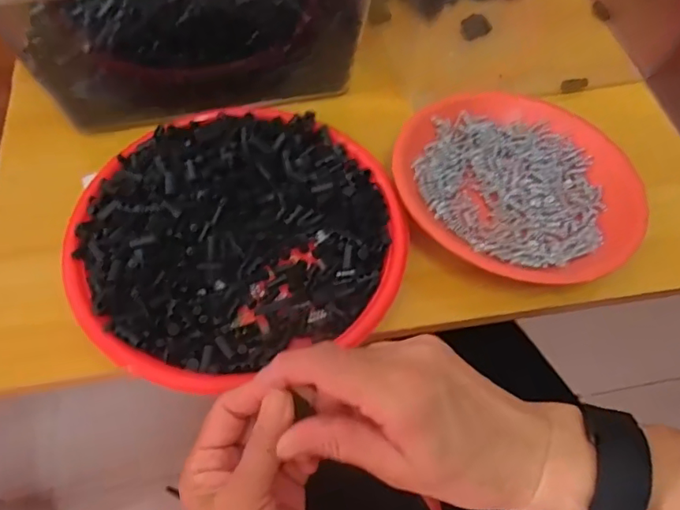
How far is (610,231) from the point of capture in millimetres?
421

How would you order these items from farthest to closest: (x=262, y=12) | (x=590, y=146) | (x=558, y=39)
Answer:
(x=558, y=39) > (x=590, y=146) > (x=262, y=12)

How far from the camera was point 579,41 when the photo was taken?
1.785ft

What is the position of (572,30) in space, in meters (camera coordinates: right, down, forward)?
(0.232, -0.224, 0.550)

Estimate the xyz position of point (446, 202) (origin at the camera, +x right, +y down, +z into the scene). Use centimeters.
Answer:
(8.3, -4.1, 43.3)

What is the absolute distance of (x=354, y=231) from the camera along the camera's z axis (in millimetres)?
411

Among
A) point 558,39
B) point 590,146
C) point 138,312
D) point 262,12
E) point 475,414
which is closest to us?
point 475,414

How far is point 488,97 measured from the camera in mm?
492

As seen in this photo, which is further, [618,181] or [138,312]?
[618,181]

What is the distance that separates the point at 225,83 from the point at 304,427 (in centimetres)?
32.2

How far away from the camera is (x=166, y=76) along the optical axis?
451 mm

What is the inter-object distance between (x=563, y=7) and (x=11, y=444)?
0.901 m

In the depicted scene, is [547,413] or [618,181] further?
[618,181]

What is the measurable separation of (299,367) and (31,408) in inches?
28.50

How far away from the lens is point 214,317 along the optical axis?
37.7cm

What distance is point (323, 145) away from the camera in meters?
0.448

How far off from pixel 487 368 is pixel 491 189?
18.9 cm

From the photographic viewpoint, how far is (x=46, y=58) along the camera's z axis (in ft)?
1.372

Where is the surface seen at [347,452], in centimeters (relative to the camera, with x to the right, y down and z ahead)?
(0.4, 9.5, 26.5)

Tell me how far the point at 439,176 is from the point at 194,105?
0.222 meters

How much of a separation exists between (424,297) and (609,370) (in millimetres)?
681

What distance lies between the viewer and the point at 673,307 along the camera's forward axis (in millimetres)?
1003

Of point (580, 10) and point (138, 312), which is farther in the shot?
point (580, 10)
